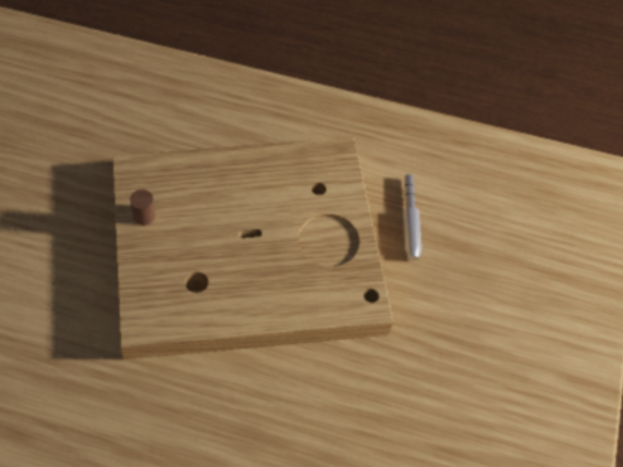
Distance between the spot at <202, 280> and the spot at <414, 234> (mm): 146 millimeters
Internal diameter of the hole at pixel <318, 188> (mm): 11 millimeters
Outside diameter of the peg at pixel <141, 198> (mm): 15 millimeters
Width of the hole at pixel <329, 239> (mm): 41 millimeters
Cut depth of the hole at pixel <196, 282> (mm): 17 millimeters
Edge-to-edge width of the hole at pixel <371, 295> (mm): 10 millimeters
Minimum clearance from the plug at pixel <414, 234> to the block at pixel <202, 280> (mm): 21 millimeters
